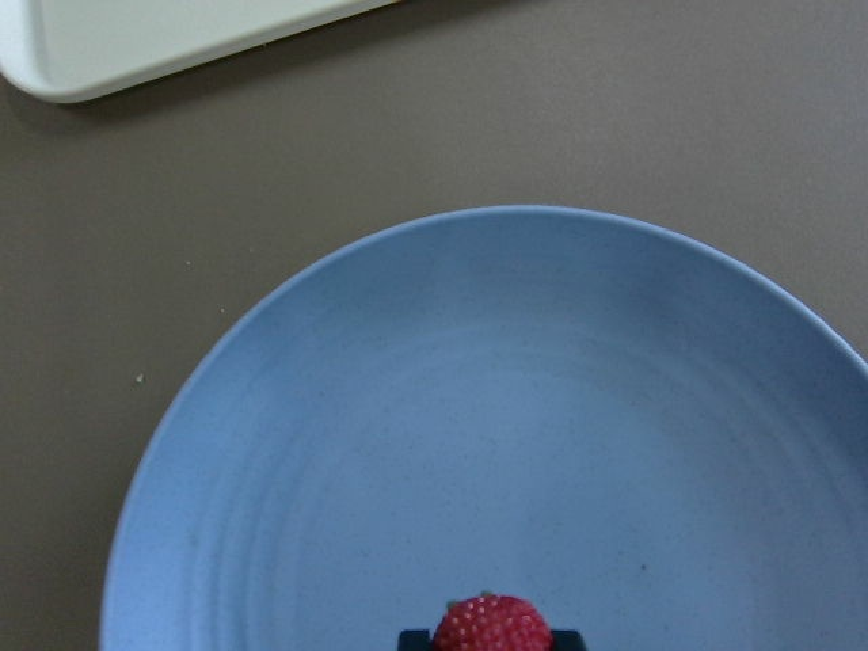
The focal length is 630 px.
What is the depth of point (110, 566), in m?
0.17
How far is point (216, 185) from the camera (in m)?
0.23
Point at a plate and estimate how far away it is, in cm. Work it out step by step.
Position in the image: (562, 407)
Edges: (484, 209), (484, 587)
Size in the image = 587 − 209 = 378 px
Real size ≈ 11.2 cm
Depth = focal length × real size ÷ size in the image = 630 × 11.2 ÷ 378 = 18.7 cm
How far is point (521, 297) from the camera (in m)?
0.20
